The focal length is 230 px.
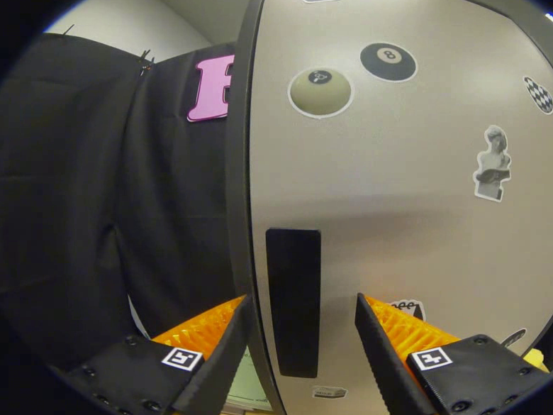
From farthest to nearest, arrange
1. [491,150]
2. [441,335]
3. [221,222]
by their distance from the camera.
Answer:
[221,222] > [491,150] > [441,335]

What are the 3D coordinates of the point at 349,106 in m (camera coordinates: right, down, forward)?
(0.046, -0.076, 0.129)

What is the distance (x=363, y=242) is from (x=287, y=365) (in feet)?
0.49

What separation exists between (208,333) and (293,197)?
4.09 inches

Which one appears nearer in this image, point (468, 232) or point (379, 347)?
point (379, 347)

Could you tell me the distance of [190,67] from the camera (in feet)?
2.37

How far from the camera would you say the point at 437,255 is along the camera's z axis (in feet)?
0.41

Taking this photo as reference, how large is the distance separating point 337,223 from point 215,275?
66.3cm

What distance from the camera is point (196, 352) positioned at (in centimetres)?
6.8

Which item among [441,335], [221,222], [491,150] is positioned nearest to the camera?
[441,335]

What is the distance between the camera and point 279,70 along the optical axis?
138mm

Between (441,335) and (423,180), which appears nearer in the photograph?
(441,335)

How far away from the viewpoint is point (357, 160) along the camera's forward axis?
132 mm

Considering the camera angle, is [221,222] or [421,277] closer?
[421,277]

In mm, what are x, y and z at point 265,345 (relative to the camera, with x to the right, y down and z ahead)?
(-14, 134, 162)

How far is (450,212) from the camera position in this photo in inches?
4.67

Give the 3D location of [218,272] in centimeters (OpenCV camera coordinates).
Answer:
(-19.8, 24.2, 70.4)

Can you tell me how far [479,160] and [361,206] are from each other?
0.10 m

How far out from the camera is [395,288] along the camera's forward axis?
13.3 centimetres

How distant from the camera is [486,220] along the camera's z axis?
110 mm

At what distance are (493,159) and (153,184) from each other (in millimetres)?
858

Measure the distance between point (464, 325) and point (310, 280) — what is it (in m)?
0.15

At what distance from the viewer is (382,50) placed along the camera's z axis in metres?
0.12
